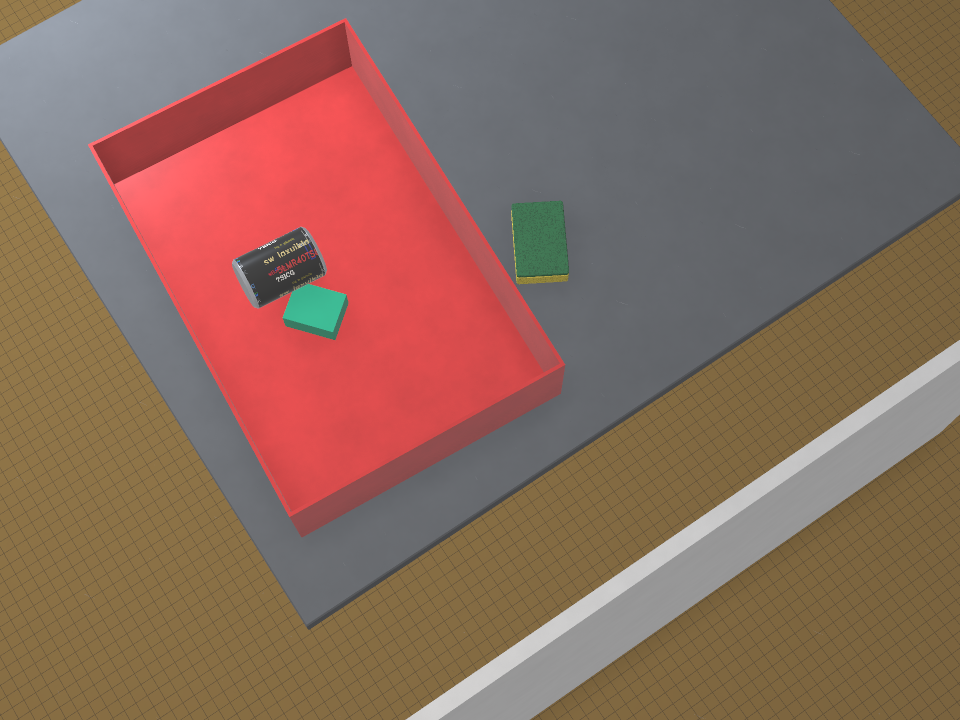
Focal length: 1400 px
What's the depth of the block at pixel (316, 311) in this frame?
approx. 192 centimetres
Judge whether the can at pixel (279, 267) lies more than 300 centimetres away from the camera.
no
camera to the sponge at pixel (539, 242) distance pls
approx. 196 centimetres
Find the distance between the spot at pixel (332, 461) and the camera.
approx. 188 centimetres
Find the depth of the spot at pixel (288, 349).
approx. 194 centimetres
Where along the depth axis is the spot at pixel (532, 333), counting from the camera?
approx. 187 centimetres
